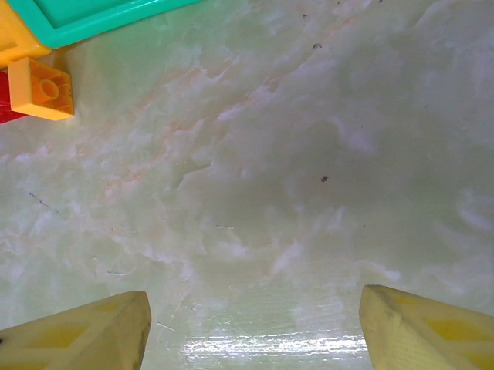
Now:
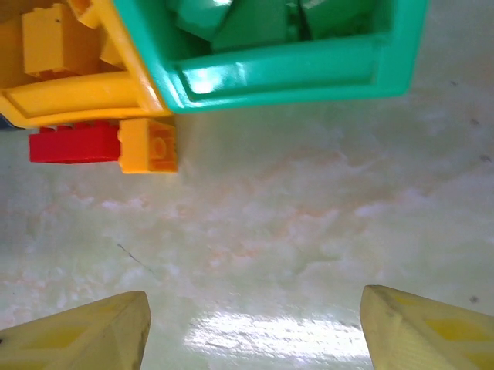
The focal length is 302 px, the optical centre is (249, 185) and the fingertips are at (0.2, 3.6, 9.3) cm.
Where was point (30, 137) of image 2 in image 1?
out of view
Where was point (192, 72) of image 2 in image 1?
out of view
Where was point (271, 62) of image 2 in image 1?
out of view
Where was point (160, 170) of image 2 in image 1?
[58, 115]
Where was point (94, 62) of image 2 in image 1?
out of view
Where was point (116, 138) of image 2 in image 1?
[8, 85]
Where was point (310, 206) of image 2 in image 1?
[181, 122]
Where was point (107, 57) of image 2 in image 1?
out of view
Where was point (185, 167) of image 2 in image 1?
[80, 109]
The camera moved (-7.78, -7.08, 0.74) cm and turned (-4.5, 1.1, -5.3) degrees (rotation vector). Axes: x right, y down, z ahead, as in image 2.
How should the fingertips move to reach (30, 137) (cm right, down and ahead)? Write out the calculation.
Same point in image 1: out of view, so can't triangulate
Depth by eye ≈ 20.2 cm
Right of the camera ≈ -14.9 cm
Down from the camera ≈ -3.3 cm
Offset = (right, down, depth) − fingertips = (-14.9, -3.3, 20.2) − (0.2, 3.6, 9.3) = (-15.1, -6.9, 10.9) cm
Would the fingertips close on that exact spot? no
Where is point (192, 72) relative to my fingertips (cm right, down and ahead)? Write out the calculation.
Same point in image 1: out of view, so can't triangulate
Depth by eye ≈ 14.6 cm
Right of the camera = (x − centre x) × depth / focal length = (192 − 249) × 14.6 / 302 = -2.8 cm
Down from the camera = (y − centre y) × depth / focal length = (72 − 185) × 14.6 / 302 = -5.5 cm
Offset = (right, down, depth) − fingertips = (-2.8, -5.5, 14.6) − (0.2, 3.6, 9.3) = (-3.0, -9.1, 5.3) cm
Would the fingertips close on that exact spot? no
